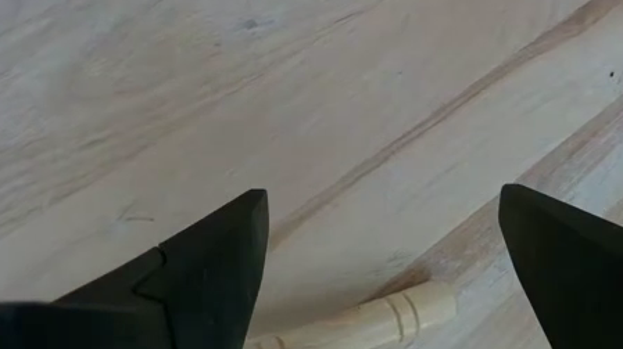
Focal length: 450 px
Input: At what distance from the camera does the wooden handle near (380, 324) appear?
[A] 7.4cm [B] 33.5cm [C] 15.8cm [D] 3.5cm
Output: C
Input: left/right distance from the fingertips to the wooden handle near (380, 324)
Output: 0.4cm right
Input: In the gripper's own coordinates, how far up or down is the wooden handle near (380, 324) from its approach axis?
[A] 6.5cm up [B] 6.5cm down
Output: B
